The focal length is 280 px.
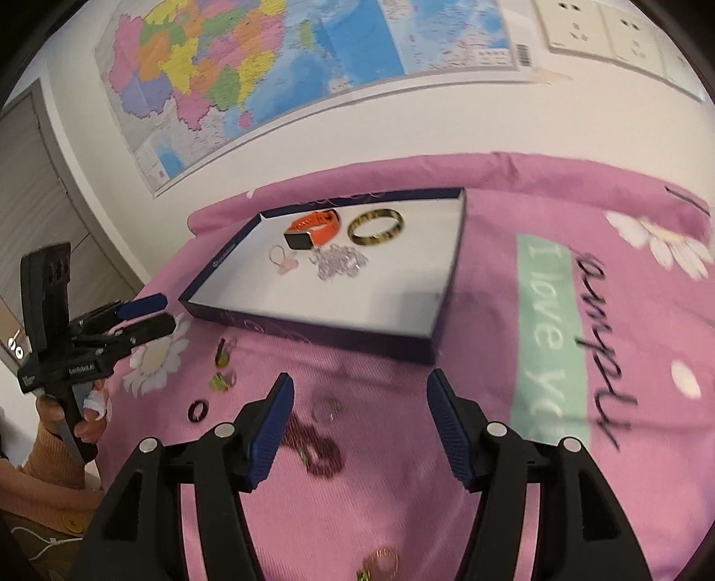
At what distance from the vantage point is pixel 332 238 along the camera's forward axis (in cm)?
30.4

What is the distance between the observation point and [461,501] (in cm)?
10.4

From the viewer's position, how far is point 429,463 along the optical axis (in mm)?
124

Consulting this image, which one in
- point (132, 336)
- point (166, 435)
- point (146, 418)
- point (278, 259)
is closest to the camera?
point (132, 336)

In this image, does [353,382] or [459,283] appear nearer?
[353,382]

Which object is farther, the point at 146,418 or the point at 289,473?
the point at 146,418

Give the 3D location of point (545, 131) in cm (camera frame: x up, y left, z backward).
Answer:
(21.0, -22.0, -21.5)

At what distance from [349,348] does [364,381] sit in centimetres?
2.6

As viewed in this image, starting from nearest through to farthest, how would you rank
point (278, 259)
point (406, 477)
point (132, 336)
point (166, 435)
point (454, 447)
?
point (454, 447), point (406, 477), point (132, 336), point (166, 435), point (278, 259)

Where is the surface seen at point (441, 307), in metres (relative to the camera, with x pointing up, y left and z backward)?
(0.001, -0.050, -0.160)

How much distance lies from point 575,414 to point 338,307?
19.0 centimetres

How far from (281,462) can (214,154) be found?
55.2cm

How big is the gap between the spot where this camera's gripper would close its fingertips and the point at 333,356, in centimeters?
6.8

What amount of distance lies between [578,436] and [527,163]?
292 mm

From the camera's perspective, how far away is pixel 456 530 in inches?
3.68

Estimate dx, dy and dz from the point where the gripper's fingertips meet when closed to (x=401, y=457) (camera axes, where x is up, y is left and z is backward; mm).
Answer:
(-43, -22, -2)

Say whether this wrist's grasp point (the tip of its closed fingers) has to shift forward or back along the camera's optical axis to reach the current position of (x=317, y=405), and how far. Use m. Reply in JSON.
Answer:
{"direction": "forward", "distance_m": 0.042}

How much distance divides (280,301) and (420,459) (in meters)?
0.192

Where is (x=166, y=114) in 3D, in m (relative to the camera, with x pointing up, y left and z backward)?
(0.426, 0.420, -0.371)

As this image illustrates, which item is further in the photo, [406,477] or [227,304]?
[227,304]

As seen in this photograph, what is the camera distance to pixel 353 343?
0.178 meters

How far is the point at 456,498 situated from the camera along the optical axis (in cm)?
10.6

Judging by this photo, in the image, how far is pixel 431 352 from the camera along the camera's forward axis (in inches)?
5.98

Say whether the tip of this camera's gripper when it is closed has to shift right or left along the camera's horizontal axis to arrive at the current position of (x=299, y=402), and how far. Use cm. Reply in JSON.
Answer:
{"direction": "left", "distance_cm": 4.2}

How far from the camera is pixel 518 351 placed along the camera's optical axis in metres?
0.149

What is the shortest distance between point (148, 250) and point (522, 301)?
52.45 inches

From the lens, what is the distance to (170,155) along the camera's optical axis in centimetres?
46.7
